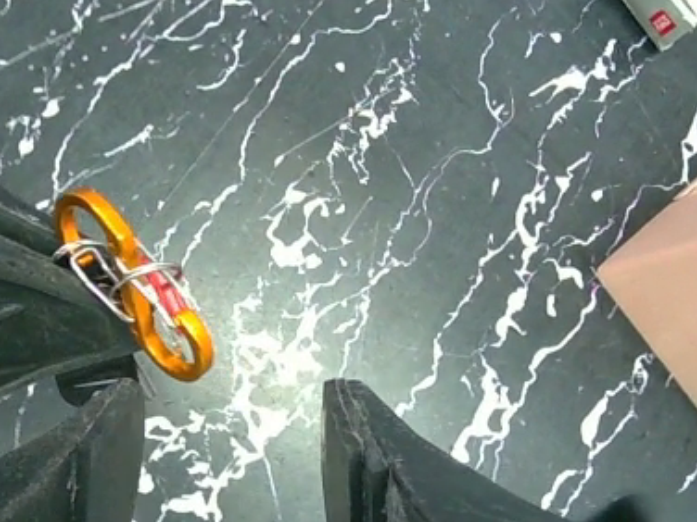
- lens-to-spot at column 664, row 437 distance (inches): 15.7
- the spot at column 558, row 489 distance from viewpoint (inches): 14.9
- the spot at column 247, row 432 depth (inches): 13.4
- the spot at column 243, row 397 z-depth (inches): 13.5
